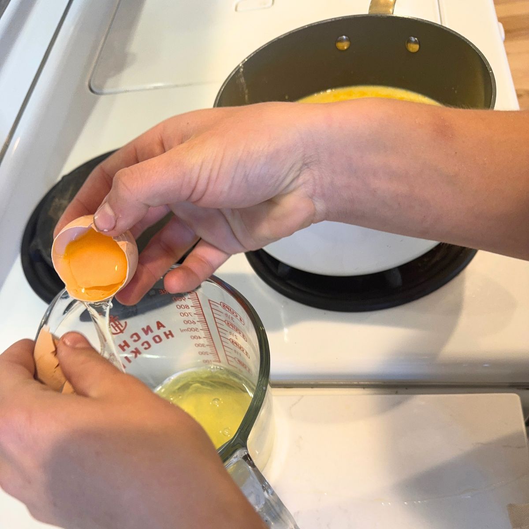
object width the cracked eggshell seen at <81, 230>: 4.3cm
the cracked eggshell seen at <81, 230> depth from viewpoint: 38.3cm
